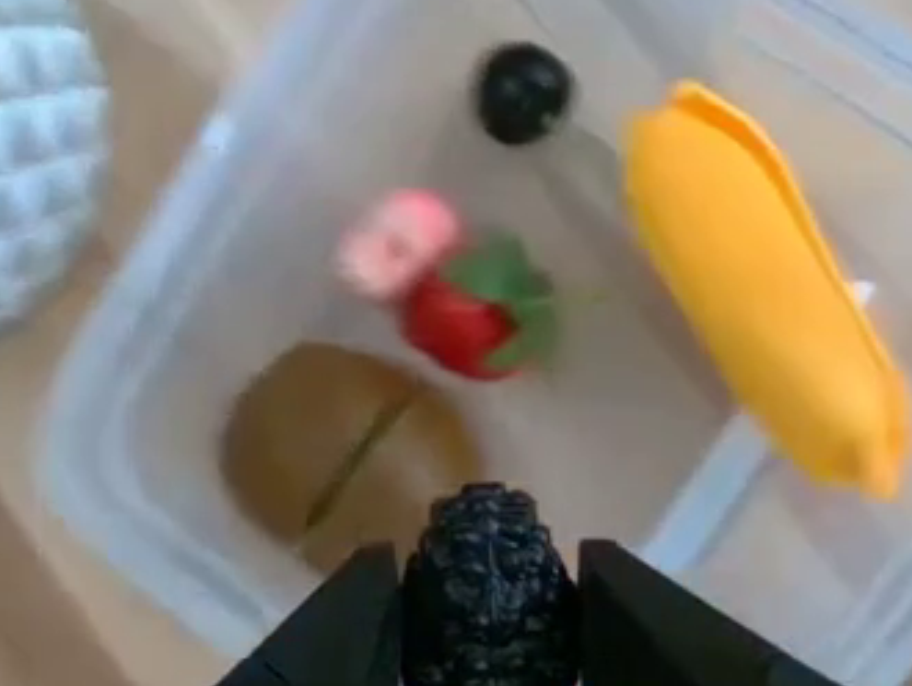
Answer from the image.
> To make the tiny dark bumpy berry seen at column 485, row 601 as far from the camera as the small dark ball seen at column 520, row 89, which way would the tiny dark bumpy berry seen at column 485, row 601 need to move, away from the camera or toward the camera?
away from the camera
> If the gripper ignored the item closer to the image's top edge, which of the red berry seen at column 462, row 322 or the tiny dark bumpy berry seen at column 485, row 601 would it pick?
the tiny dark bumpy berry
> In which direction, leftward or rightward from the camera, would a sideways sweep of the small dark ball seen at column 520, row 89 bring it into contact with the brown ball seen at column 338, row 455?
leftward
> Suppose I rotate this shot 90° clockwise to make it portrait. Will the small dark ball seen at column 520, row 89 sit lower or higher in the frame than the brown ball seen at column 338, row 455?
lower
